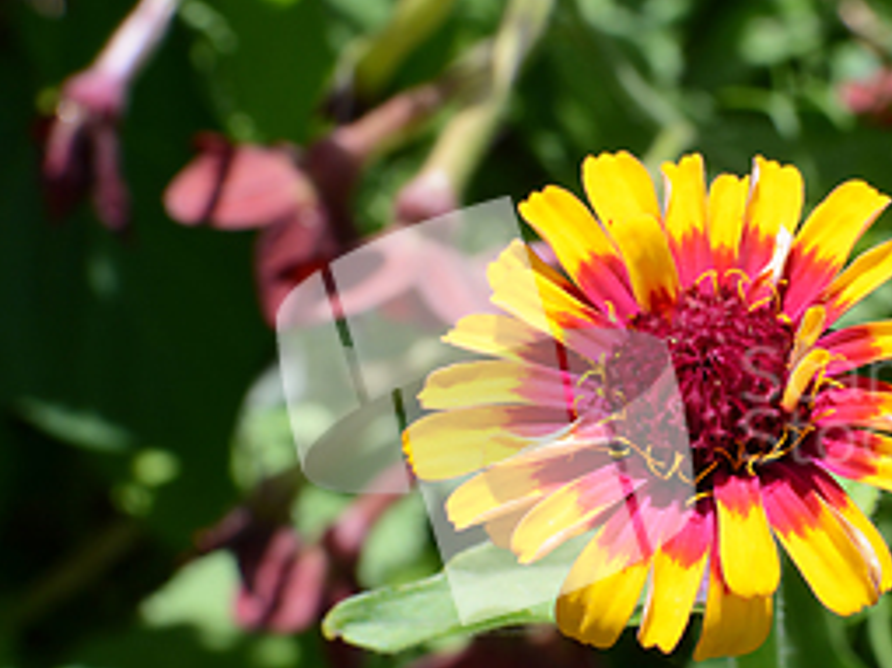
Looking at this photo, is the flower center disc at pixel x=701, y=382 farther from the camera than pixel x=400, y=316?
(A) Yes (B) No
B
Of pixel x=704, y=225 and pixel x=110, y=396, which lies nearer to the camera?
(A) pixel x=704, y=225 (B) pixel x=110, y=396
A
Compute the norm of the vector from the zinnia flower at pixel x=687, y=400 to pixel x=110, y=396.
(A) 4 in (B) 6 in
B
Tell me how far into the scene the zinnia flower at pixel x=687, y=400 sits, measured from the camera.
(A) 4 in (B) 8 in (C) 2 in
B
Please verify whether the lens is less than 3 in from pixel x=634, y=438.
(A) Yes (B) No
B
